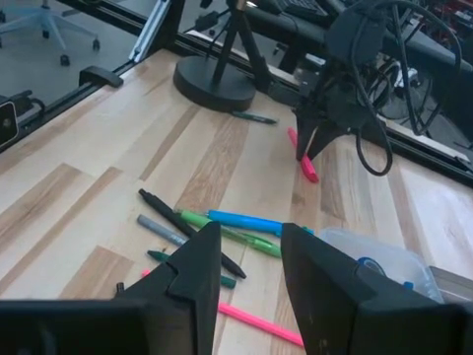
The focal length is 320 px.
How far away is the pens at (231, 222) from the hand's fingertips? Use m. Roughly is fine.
around 0.25 m
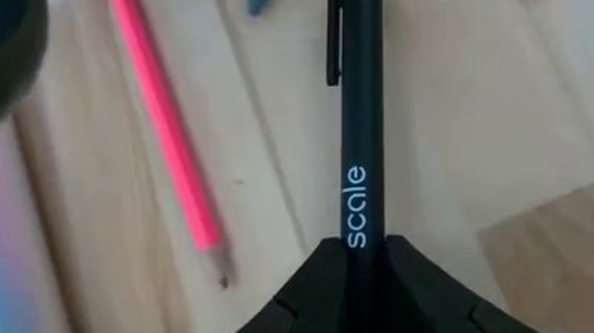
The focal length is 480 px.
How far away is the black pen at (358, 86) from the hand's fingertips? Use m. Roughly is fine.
around 0.04 m
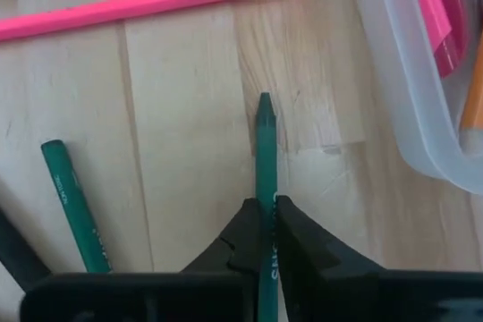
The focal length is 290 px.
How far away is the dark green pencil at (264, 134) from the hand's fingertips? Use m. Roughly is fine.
around 0.03 m
